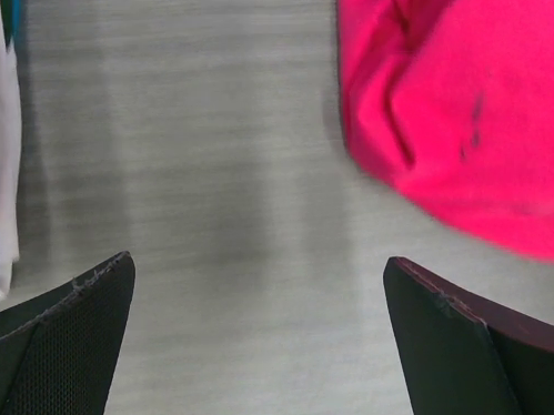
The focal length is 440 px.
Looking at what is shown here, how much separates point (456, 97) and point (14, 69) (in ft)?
0.69

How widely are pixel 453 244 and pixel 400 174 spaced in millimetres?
62

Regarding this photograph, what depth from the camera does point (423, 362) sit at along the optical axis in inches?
4.49

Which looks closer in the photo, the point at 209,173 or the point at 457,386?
the point at 457,386

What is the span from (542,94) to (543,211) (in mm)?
60

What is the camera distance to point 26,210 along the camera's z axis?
0.718 feet

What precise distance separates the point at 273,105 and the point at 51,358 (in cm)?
17.4

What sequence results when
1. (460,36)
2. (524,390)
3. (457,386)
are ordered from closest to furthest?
(524,390) < (457,386) < (460,36)

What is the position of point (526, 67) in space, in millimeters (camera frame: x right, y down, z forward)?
(108, -61, 189)

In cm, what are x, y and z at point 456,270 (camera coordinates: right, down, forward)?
(10.0, 3.5, 24.3)

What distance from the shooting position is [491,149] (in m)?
0.21

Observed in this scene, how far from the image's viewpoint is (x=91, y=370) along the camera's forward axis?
11.0cm

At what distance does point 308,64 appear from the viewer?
0.24 m

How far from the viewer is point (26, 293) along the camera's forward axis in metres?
0.22

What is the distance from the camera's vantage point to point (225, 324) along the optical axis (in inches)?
8.98

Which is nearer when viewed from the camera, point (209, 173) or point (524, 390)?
point (524, 390)

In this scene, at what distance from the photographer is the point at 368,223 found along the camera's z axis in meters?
0.24

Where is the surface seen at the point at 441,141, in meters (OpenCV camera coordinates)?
(0.079, -0.032, 0.210)

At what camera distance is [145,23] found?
0.749ft

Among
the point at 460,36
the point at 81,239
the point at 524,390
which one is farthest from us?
the point at 81,239

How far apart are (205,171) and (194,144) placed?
0.01 m

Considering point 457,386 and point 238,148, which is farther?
point 238,148

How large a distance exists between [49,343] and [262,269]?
0.486ft
